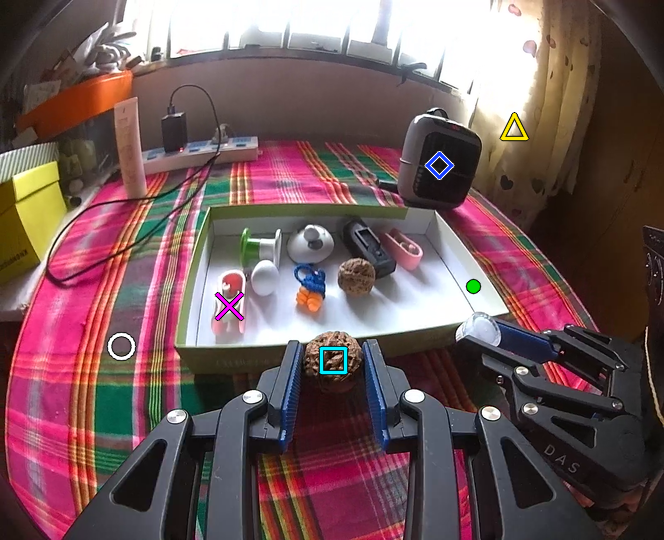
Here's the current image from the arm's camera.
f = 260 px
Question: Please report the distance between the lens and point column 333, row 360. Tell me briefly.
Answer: The scene depth at point column 333, row 360 is 0.107 m.

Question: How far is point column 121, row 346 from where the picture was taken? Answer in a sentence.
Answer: From where the picture was taken, point column 121, row 346 is about 0.140 m away.

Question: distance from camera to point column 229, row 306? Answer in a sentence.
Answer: The estimated depth of point column 229, row 306 from the camera is 0.169 m.

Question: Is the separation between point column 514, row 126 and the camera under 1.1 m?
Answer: yes

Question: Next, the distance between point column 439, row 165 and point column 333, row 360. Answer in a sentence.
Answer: The distance of point column 439, row 165 from point column 333, row 360 is about 0.306 m.

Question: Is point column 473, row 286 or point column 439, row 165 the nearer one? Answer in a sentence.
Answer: Of point column 473, row 286 and point column 439, row 165, the one in front from the camera's view is point column 473, row 286.

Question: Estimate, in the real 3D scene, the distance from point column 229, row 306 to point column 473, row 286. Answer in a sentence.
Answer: From point column 229, row 306 to point column 473, row 286 it is 0.212 m.

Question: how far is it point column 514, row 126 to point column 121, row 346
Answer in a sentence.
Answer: Measured point to point, point column 514, row 126 and point column 121, row 346 are 0.956 m apart.

